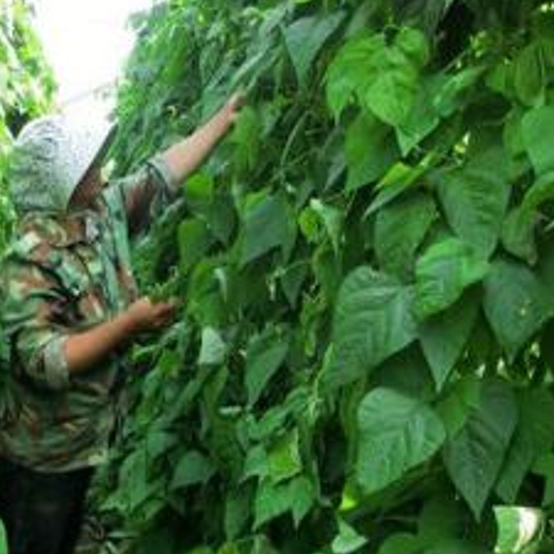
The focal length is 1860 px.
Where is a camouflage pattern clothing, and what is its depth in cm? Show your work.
Location: (62, 306)
Edge pixels: (33, 469), (144, 163)
Apparent size = sqrt((144 - 33)^2 + (469 - 163)^2) = 326 px
Real size: about 77.5 cm
Distance = focal length * real size / apparent size = 1860 * 77.5 / 326 = 442.2 cm
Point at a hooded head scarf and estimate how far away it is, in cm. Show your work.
Location: (55, 158)
Edge pixels: (16, 205), (92, 114)
Apparent size = sqrt((92 - 16)^2 + (205 - 114)^2) = 119 px
Real size: about 28.3 cm
Distance = focal length * real size / apparent size = 1860 * 28.3 / 119 = 442.3 cm
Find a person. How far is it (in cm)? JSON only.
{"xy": [72, 341], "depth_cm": 428.5}
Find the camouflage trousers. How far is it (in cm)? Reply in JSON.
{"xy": [45, 545], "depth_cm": 457.4}
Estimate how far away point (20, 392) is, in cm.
441.3
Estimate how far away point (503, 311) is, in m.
2.803
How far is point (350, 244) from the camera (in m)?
3.222
